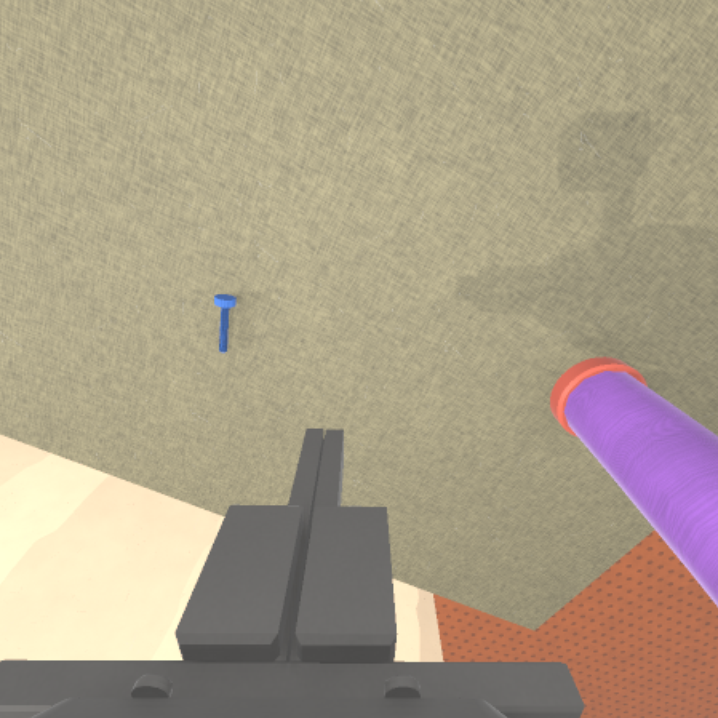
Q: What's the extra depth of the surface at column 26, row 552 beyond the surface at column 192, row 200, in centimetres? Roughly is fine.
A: 24
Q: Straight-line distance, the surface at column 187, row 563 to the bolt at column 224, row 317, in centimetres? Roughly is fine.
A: 53
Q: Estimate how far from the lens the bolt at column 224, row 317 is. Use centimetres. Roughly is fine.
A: 35
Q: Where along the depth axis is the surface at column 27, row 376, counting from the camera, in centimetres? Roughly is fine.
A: 40
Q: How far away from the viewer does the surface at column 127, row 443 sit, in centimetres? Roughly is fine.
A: 43
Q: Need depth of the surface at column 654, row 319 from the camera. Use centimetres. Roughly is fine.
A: 35
